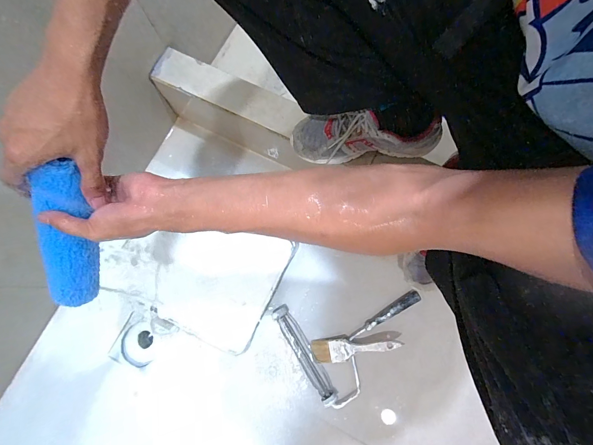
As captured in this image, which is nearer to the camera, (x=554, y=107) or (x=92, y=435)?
(x=554, y=107)

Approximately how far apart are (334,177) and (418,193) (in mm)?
79

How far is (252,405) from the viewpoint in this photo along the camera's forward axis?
0.70m

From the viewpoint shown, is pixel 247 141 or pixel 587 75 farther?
pixel 247 141

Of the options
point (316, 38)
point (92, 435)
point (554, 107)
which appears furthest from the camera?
point (92, 435)

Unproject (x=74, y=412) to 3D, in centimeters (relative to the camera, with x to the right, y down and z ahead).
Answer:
(-50.3, 43.0, 70.5)

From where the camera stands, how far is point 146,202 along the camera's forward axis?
13.02 inches

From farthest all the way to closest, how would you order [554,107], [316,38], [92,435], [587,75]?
1. [92,435]
2. [316,38]
3. [554,107]
4. [587,75]

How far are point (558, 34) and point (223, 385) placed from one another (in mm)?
792

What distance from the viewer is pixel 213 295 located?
0.69 metres

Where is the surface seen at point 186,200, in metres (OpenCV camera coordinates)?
(-0.115, -0.023, 0.325)

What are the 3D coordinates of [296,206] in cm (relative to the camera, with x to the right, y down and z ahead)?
(0.0, -1.6, 30.2)

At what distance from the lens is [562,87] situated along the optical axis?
0.749 ft

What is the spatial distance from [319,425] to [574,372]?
2.138ft

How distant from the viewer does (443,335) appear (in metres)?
0.71

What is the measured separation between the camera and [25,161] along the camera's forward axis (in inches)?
11.65

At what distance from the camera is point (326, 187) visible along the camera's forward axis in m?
0.30

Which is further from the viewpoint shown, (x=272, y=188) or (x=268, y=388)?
(x=268, y=388)

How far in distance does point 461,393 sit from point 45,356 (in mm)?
959

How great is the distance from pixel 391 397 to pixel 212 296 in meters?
0.46

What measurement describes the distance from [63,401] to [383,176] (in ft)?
2.85

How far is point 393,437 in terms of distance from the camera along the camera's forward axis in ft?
2.28

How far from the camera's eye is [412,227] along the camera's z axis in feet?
0.89
